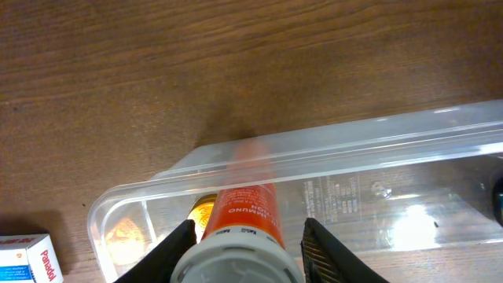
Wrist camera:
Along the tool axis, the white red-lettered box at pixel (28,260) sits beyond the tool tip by 73 millimetres.
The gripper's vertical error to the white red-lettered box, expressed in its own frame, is 108 millimetres down.
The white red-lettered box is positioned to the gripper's left.
